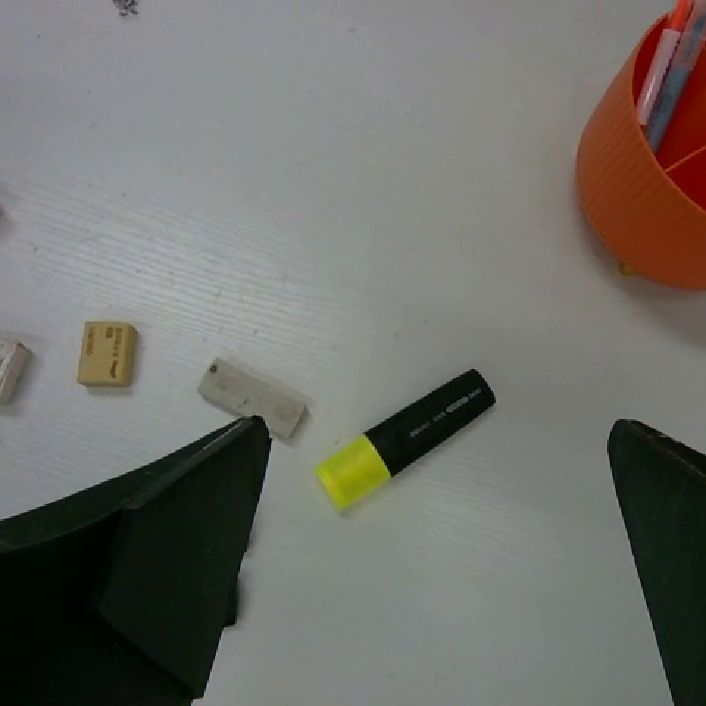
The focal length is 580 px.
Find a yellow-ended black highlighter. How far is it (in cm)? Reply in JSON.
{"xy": [406, 437], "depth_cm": 30.4}
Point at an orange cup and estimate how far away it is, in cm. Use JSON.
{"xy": [705, 191], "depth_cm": 32.1}
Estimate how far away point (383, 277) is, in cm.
34.1
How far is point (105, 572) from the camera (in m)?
0.080
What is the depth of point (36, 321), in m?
0.300
